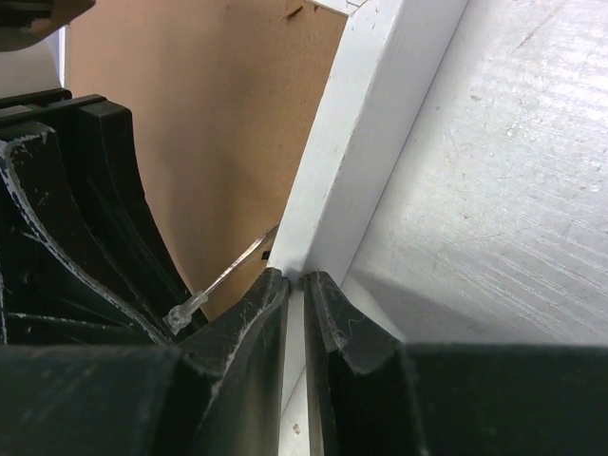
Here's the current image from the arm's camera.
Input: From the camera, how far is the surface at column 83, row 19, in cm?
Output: ~39.6 cm
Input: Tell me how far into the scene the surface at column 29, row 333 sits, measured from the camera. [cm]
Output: ~17.1 cm
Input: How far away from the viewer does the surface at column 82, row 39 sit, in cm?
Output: ~40.1 cm
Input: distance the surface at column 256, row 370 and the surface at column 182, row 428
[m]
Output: ~0.034 m
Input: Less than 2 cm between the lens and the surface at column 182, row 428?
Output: nope
